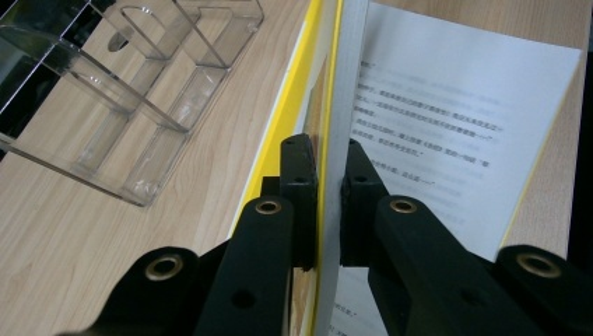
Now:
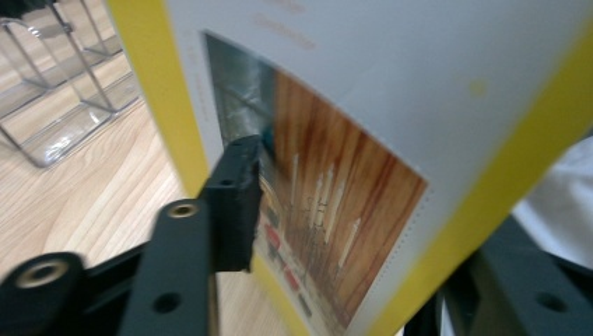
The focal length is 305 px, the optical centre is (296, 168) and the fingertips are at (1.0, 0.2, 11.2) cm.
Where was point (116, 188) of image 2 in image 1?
[209, 216]
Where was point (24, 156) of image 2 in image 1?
[128, 197]
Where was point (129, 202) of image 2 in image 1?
[222, 232]
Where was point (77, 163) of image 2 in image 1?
[171, 194]
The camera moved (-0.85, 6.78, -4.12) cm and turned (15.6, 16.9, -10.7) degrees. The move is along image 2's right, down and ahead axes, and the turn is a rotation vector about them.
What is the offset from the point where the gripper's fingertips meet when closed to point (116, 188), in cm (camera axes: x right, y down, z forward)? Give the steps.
Same point in image 1: (209, 216)
Lens distortion: small
With the camera's turn undone = (209, 216) rotated by (-15.6, -16.9, 10.7) degrees = (67, 291)
Shift in y = 291 - 188 = 103 px
Pixels from centre = 291 - 168 = 123 px
Depth = (focal length · move down - pixels from centre · move ahead) / shift = (305 · 6.78 - 123 · (-4.12)) / 103 = (2067.9 - (-506.76)) / 103 = 2574.66 / 103 = 25.0 cm
Right of the camera ≈ -14.9 cm
Down from the camera ≈ 1.7 cm
From the fingertips = (right, down, depth) - fingertips = (-14.9, 1.7, 25.0) - (1.0, 0.2, 11.2) = (-15.9, 1.5, 13.8) cm
Is that point where the fingertips would close? no
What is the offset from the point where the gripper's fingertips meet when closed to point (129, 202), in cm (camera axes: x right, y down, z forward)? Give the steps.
Same point in image 1: (222, 232)
Lens distortion: small
With the camera's turn undone = (222, 232) rotated by (-15.6, -16.9, 10.7) degrees = (78, 314)
Shift in y = 314 - 202 = 112 px
Pixels from centre = 314 - 168 = 146 px
Depth = (focal length · move down - pixels from centre · move ahead) / shift = (305 · 6.78 - 146 · (-4.12)) / 112 = (2067.9 - (-601.52)) / 112 = 2669.42 / 112 = 23.8 cm
Right of the camera ≈ -13.2 cm
Down from the camera ≈ 2.7 cm
From the fingertips = (right, down, depth) - fingertips = (-13.2, 2.7, 23.8) - (1.0, 0.2, 11.2) = (-14.2, 2.5, 12.6) cm
Is that point where the fingertips would close? no
